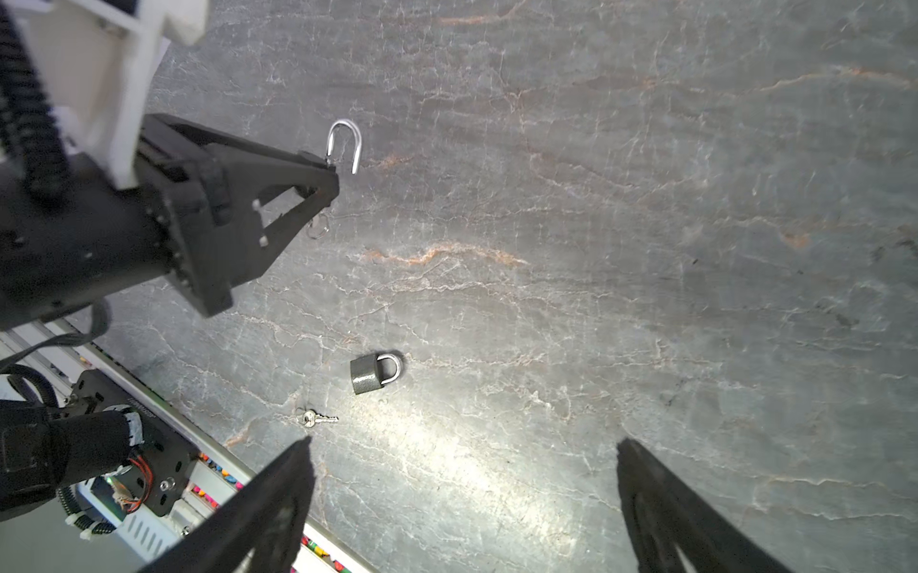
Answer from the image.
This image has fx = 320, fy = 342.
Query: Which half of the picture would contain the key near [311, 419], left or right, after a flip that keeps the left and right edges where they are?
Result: Left
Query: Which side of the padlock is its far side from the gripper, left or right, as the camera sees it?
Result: Left
